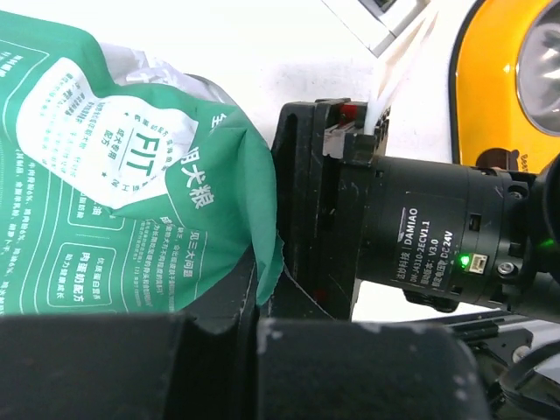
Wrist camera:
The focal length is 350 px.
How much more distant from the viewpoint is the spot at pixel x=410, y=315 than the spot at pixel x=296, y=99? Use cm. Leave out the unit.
10.1

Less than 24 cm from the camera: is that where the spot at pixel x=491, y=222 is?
Yes.

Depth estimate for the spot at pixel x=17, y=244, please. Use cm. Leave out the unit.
16.3

